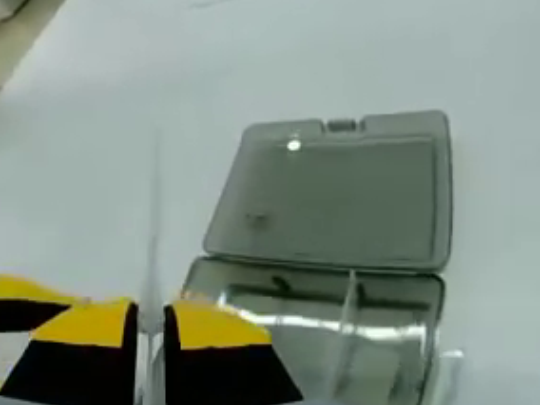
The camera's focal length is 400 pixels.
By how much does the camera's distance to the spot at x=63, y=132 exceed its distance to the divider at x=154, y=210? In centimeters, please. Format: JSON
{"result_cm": 12.7}
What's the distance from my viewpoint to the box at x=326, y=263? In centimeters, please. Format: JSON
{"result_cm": 24.3}
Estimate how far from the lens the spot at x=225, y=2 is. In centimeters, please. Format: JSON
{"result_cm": 50.3}
